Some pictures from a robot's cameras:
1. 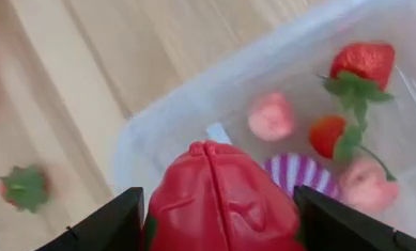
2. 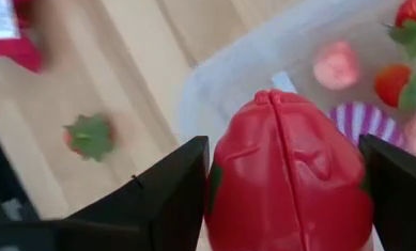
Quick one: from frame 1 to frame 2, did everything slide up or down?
up
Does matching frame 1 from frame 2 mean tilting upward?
yes
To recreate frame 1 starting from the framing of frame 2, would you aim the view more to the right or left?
right
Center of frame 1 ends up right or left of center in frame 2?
right
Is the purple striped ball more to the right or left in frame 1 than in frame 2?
left
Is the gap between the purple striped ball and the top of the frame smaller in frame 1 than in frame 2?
no
